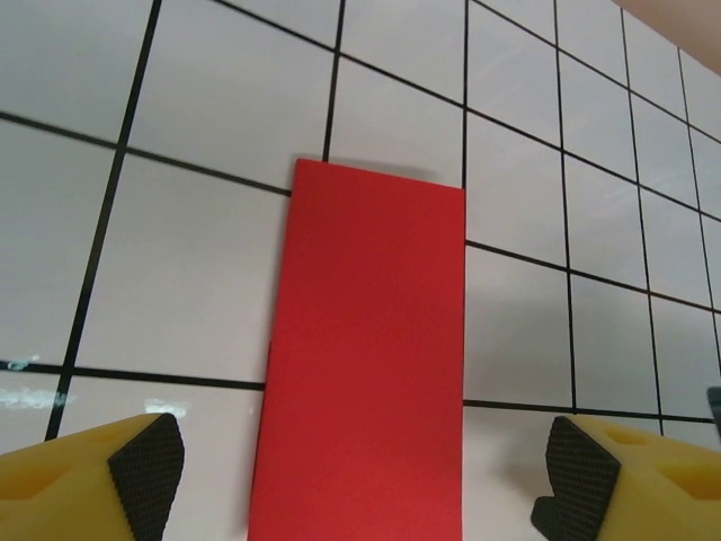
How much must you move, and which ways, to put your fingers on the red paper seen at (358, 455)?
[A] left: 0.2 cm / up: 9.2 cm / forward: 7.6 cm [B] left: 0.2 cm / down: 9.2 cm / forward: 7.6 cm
[B]
